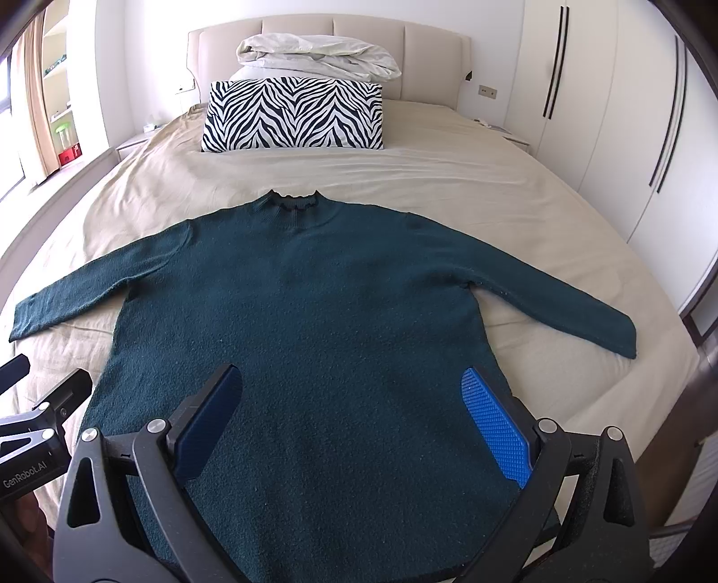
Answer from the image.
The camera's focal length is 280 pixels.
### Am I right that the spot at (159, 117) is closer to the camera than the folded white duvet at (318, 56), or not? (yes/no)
no

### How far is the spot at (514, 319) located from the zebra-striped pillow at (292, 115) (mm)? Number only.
786

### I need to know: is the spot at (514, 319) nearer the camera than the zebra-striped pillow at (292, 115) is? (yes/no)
yes

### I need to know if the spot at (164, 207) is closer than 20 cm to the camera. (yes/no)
no

